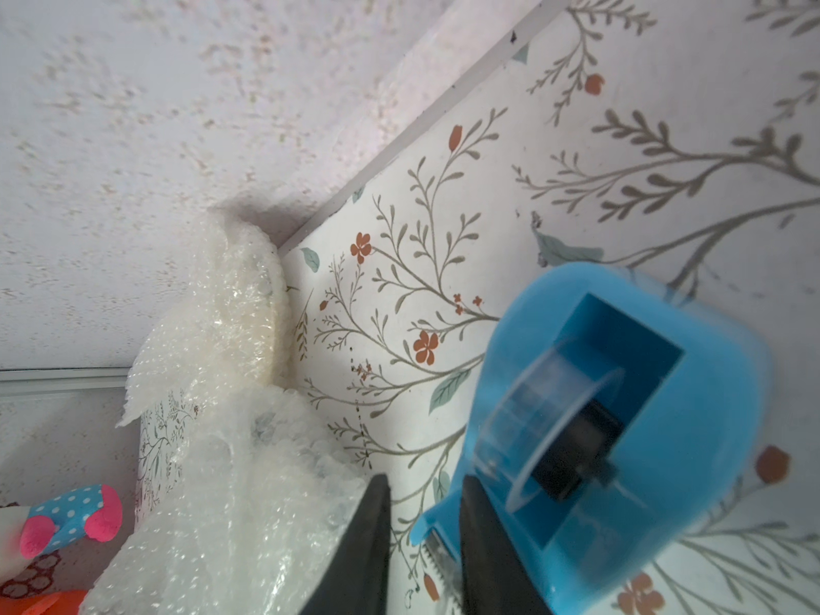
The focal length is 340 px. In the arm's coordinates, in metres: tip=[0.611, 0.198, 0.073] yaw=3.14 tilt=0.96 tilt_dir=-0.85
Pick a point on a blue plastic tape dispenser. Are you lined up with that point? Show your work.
Blue plastic tape dispenser: pixel (691, 426)
Going straight down, the gripper lands at: (514, 465)
Offset right in the image ≈ 0.061 m
Offset up in the image ≈ 0.023 m
Image right, in the arm's axes = (cos(yaw), sin(yaw)) = (cos(3.14), sin(3.14)) = (-1.000, 0.002)
Image up, in the arm's axes = (-sin(yaw), cos(yaw)) = (-0.002, -1.000)
Move = offset right · image right + offset up · image up = 0.061 · (-1.000, 0.002) + 0.023 · (-0.002, -1.000) = (-0.061, -0.023) m
Target = tip + move = (0.611, 0.198) + (-0.061, -0.023) = (0.550, 0.175) m
Distance to move = √((-0.061)² + (-0.023)²) = 0.065 m
Lined up (within 0.02 m)? 0.065 ≥ 0.02, so no
